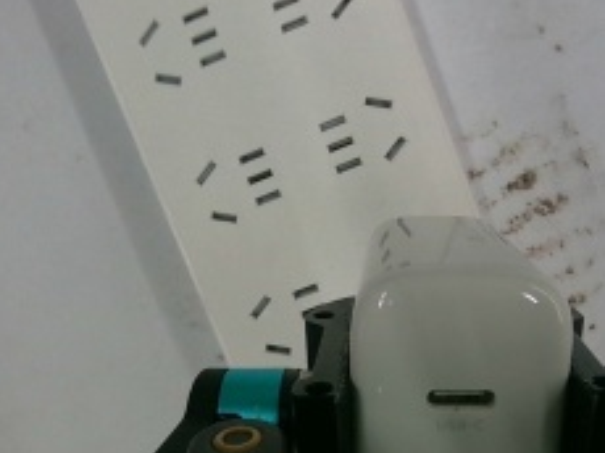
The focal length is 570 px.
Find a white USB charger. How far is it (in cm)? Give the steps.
Position in the image: (461, 435)
Edges: (359, 405), (561, 405)
Size in the image = 561 - 359 = 202 px
Actual size ≈ 2.9 cm
Depth = focal length · actual size / size in the image = 570 · 2.9 / 202 = 8.2 cm
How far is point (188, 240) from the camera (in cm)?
16.8
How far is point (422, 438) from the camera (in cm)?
8.3
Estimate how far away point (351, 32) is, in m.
0.160
